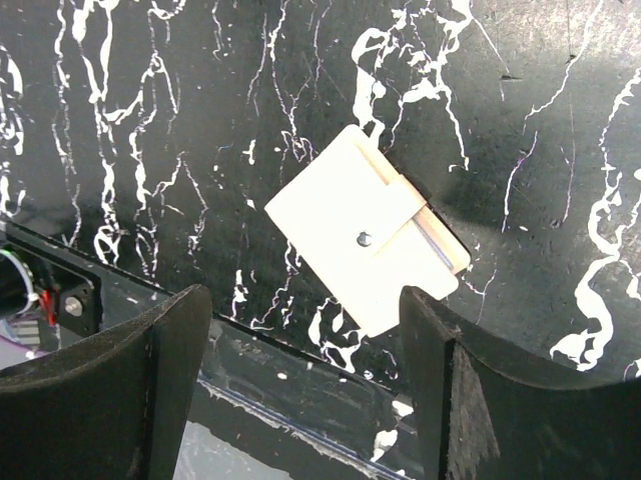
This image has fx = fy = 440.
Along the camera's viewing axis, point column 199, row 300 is 5.5 inches out.
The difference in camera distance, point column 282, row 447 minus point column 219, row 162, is 2.3 inches.
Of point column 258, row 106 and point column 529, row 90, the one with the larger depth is point column 258, row 106.
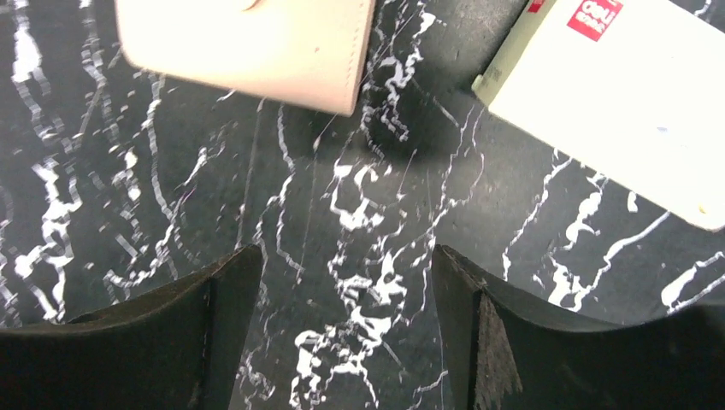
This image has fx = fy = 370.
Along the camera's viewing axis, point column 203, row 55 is 6.2 inches out.
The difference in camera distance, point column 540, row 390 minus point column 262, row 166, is -5.5 inches.
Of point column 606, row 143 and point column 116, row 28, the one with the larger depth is point column 116, row 28.
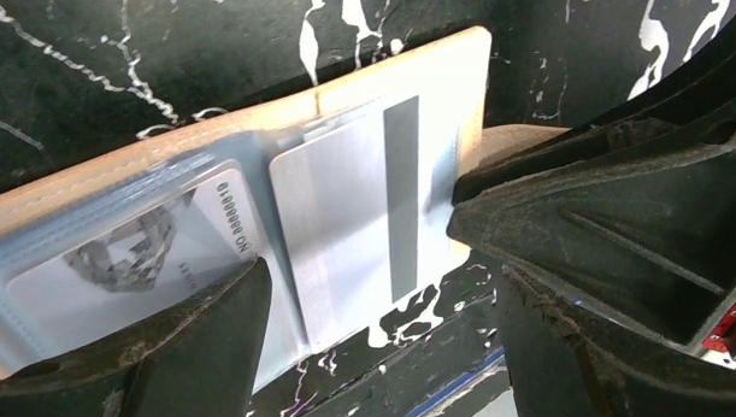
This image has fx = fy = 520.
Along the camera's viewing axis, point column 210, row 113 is 4.9 inches out.
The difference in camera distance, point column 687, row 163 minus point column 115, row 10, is 1.1 inches.
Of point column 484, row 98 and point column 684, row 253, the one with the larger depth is point column 484, row 98.
